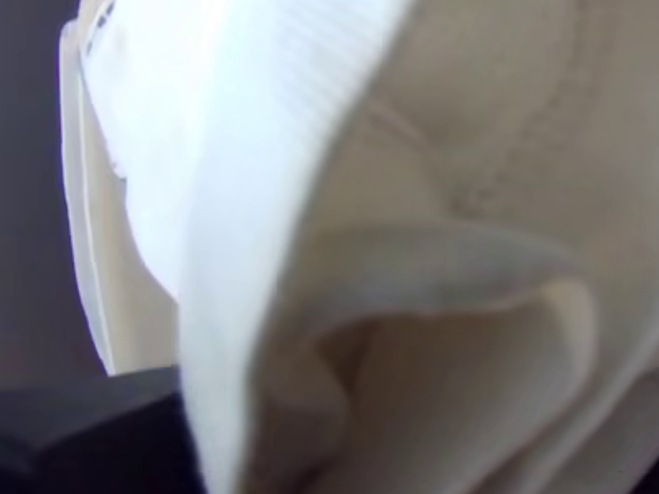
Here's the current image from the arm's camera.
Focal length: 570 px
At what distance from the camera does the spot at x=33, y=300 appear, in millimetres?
1471 millimetres
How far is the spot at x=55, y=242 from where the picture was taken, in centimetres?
146.7 centimetres
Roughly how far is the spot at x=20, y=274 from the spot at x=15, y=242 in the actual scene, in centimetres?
8.9 centimetres
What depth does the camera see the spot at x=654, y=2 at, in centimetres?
5.6 centimetres
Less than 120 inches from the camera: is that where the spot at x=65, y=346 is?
yes
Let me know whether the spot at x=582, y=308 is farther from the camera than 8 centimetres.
no
